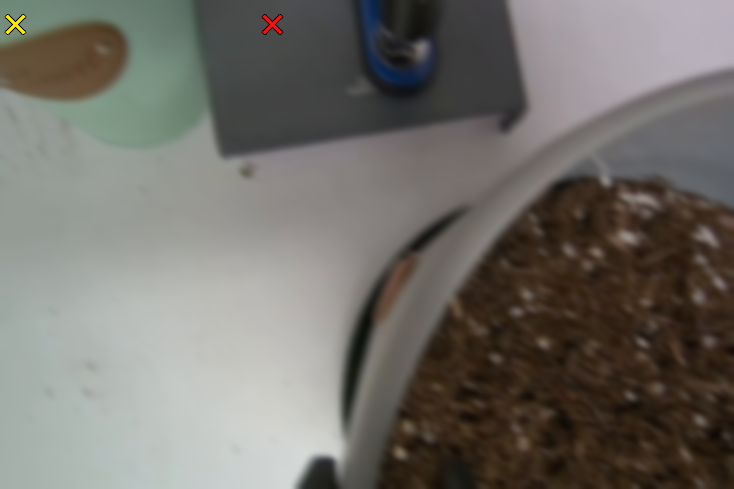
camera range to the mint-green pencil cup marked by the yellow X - 0.141 m.
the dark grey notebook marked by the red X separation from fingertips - 0.218 m.
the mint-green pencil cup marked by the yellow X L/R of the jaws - Left.
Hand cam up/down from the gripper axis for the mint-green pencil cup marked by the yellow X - Up.
